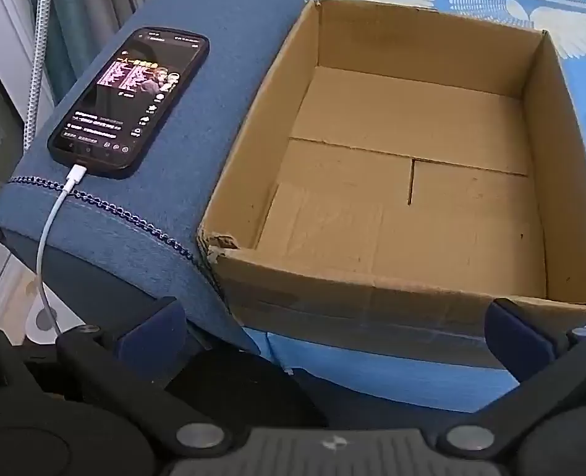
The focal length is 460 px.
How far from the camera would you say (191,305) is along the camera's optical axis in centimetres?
31.4

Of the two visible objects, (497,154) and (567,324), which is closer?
(567,324)

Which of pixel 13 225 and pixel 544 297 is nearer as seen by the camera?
pixel 13 225

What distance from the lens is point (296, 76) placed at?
47.3cm

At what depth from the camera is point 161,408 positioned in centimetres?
7.1

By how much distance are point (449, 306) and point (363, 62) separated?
0.363 meters

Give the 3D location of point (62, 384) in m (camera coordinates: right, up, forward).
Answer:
(-0.052, -0.034, 0.091)

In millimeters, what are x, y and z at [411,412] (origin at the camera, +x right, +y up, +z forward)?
(97, -150, 362)

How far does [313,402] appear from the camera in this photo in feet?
1.229

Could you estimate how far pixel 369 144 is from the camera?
48.2 cm

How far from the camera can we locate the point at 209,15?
0.425m

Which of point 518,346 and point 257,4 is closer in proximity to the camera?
point 518,346

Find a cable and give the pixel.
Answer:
(44, 235)

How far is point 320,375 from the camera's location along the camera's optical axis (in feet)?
1.255

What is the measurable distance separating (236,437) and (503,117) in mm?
526

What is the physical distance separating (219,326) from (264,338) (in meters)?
0.061

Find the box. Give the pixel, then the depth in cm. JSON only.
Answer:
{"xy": [579, 174], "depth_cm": 32.7}

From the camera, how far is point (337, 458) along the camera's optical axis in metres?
0.058

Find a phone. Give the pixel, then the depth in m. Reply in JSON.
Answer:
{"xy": [131, 102], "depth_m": 0.331}

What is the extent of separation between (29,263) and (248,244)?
186 millimetres
